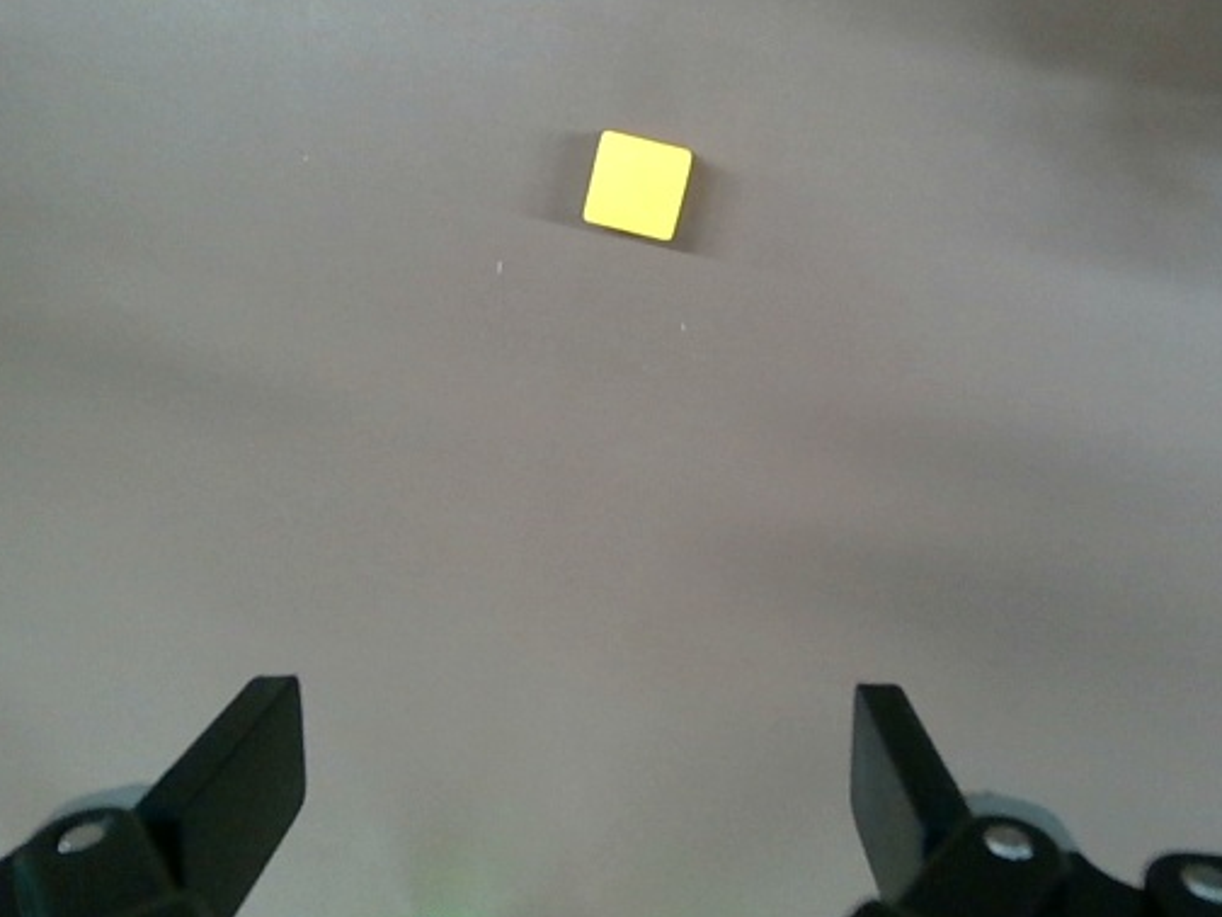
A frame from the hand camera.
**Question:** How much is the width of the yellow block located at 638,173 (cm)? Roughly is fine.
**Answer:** Approx. 5 cm

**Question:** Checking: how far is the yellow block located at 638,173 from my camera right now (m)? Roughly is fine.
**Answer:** Approx. 0.49 m

